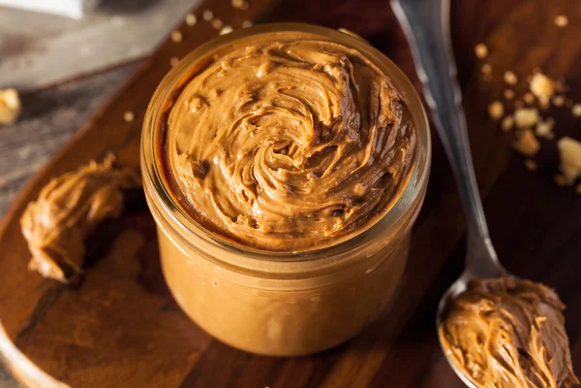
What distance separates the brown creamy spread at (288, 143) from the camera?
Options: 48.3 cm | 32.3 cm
32.3 cm
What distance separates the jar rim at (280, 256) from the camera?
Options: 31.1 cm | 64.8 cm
31.1 cm
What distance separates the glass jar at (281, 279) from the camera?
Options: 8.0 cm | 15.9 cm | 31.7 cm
31.7 cm
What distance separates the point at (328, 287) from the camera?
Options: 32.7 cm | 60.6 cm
32.7 cm
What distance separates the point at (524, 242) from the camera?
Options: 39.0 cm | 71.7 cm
39.0 cm
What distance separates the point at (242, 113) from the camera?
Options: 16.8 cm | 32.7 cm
32.7 cm
